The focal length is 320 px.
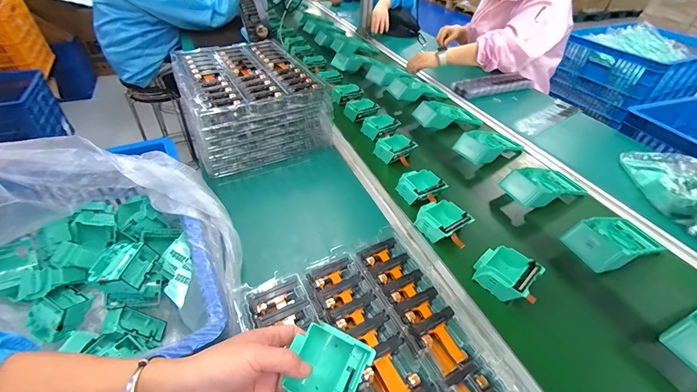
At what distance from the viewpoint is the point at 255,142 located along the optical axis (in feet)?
2.144

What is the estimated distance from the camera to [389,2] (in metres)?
1.430

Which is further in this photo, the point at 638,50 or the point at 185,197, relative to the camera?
the point at 638,50

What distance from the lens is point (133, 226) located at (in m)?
0.616

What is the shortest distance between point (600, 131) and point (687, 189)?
0.339m

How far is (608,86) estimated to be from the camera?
154.2 cm

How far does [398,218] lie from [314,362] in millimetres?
345

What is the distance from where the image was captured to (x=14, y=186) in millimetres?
534

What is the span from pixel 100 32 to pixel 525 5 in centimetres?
163.0

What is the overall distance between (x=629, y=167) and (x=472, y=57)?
1.855 ft

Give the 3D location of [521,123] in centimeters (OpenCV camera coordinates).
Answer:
(50.0, -20.9, 92.2)

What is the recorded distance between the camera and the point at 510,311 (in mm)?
475

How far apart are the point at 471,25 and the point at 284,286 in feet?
4.155

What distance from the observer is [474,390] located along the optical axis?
0.374 meters

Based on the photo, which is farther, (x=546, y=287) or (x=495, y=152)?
(x=495, y=152)

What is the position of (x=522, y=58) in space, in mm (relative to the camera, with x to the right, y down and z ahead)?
(578, -458, 1064)

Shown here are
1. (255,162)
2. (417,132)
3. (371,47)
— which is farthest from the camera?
(371,47)

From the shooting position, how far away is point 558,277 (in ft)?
1.708

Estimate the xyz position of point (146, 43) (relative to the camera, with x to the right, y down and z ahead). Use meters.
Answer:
(-0.866, -0.652, 1.368)

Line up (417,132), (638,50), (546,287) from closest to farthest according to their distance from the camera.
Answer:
1. (546,287)
2. (417,132)
3. (638,50)

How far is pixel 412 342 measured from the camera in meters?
0.395

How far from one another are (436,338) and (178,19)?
5.176 feet

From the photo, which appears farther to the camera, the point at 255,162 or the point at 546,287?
the point at 255,162
